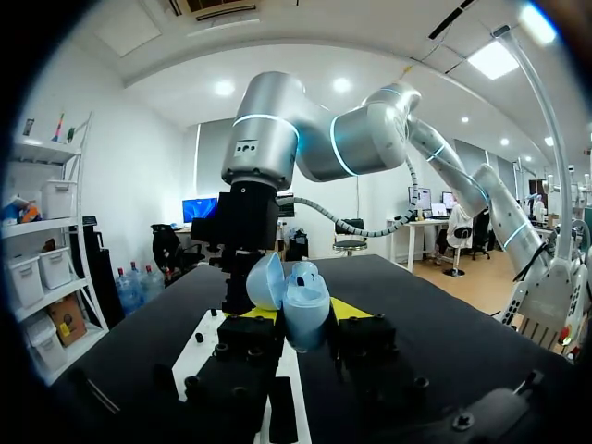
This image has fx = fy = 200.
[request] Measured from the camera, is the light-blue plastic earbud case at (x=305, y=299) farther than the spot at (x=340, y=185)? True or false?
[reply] False.
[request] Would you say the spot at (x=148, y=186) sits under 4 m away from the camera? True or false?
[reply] True.
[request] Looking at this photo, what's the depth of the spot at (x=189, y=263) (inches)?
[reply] Around 77.1 in.
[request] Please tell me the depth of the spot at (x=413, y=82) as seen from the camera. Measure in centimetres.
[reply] Around 161.9 cm.
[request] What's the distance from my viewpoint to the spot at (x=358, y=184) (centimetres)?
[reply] Around 291.6 cm.
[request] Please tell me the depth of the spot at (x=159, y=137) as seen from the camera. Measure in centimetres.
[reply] Around 200.2 cm.
